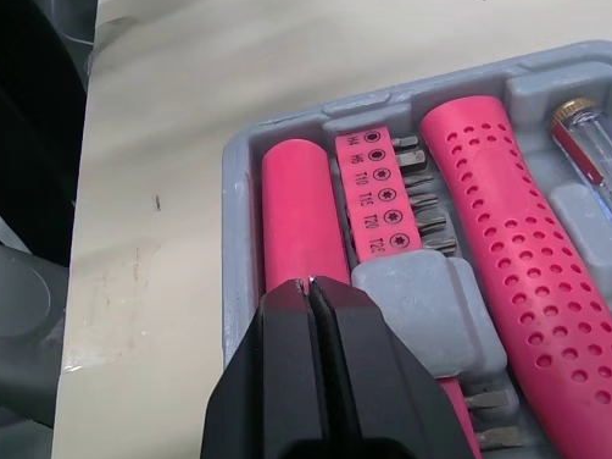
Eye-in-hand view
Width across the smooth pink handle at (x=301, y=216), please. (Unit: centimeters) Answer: About 2 centimeters across.
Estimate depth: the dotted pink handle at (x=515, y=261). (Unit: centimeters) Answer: Roughly 11 centimeters.
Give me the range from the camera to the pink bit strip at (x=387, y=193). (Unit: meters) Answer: Roughly 0.13 meters.
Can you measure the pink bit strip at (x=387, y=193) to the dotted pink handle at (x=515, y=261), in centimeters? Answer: They're about 4 centimeters apart.
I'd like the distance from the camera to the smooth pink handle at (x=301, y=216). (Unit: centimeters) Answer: The depth is 13 centimeters.
